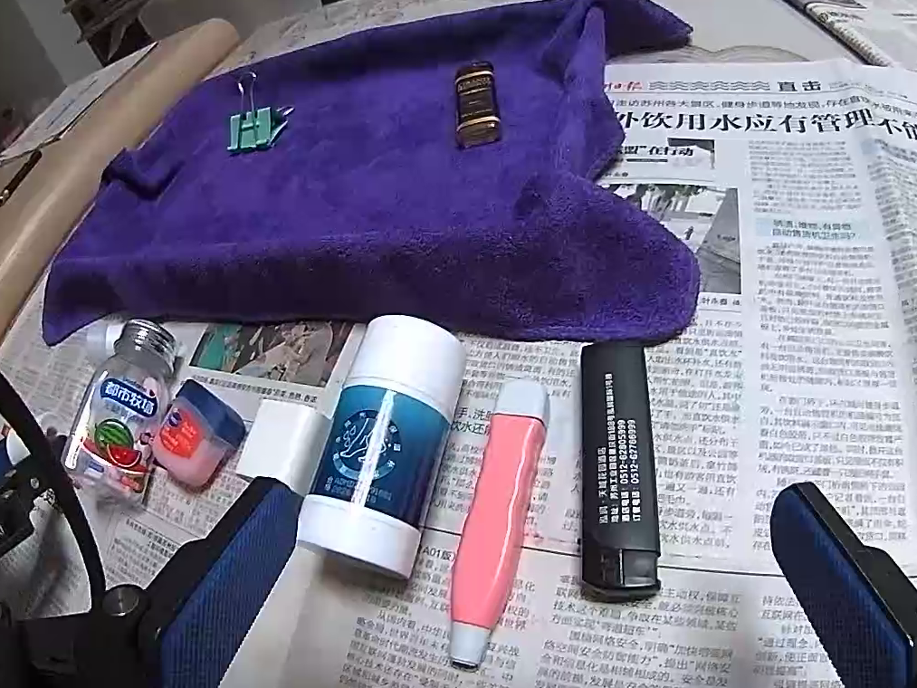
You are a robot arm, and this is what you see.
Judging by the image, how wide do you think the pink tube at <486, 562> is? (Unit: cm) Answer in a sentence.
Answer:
The true width of the pink tube at <486, 562> is 1.6 centimeters.
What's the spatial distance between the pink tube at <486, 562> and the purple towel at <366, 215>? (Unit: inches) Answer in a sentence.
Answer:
The actual distance between the pink tube at <486, 562> and the purple towel at <366, 215> is close to 6.9 inches.
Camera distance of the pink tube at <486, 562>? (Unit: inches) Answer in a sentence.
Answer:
From the viewpoint of this photo, the pink tube at <486, 562> is 5.6 inches away.
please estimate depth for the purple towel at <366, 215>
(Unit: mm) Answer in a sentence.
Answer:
From the lens, the purple towel at <366, 215> is about 254 millimeters away.
